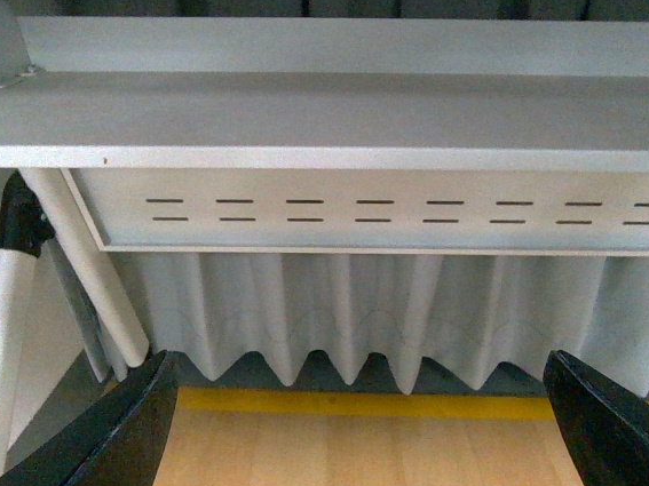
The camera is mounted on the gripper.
Q: Estimate the distance between the camera and the surface at (298, 265). Round it. Write numbers in words.
A: Twenty-seven inches
Q: Please compute the straight-line distance between the surface at (198, 285) and the black joint located at (22, 223). Round it. Write numbers in words. If it isn't there, say N/A.
A: Ten inches
